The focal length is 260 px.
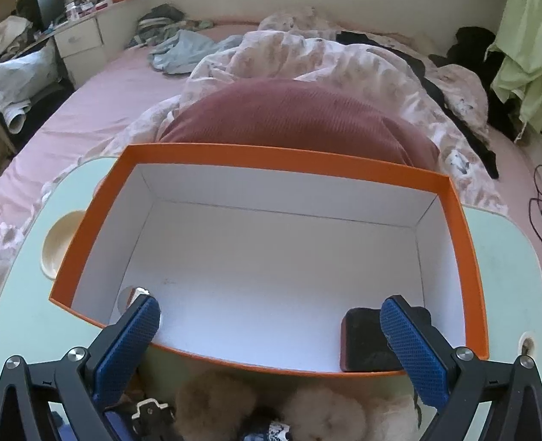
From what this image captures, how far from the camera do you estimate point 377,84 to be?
42.8 cm

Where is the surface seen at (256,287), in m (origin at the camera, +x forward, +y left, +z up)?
(0.165, 0.010, -0.043)

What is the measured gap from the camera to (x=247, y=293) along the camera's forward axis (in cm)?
16.3

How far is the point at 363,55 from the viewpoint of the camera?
0.439m

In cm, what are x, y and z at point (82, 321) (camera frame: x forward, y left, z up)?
(15.2, 14.3, -7.7)

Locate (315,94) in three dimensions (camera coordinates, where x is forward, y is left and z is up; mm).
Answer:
(258, -47, 135)

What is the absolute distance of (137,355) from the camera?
3.23 inches

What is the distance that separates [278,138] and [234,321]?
0.159 m

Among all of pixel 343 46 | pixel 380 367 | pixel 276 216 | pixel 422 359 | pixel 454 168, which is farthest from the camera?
pixel 343 46

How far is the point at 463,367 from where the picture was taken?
52mm

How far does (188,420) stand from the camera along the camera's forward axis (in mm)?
103

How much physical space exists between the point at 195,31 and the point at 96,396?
144.4 cm

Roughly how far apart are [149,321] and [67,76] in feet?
5.558

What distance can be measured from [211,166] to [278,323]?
0.364 feet

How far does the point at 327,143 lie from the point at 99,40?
4.389ft

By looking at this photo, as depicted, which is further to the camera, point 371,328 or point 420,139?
point 420,139

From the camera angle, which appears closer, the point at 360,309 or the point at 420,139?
the point at 360,309

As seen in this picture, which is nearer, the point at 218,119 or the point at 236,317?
the point at 236,317

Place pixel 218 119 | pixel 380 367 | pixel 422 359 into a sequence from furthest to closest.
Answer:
pixel 218 119
pixel 380 367
pixel 422 359

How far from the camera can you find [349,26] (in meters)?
0.971

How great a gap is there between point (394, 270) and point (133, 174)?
0.201 metres

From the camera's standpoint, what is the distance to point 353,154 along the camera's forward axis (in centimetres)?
22.7

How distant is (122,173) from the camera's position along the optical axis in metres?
0.163
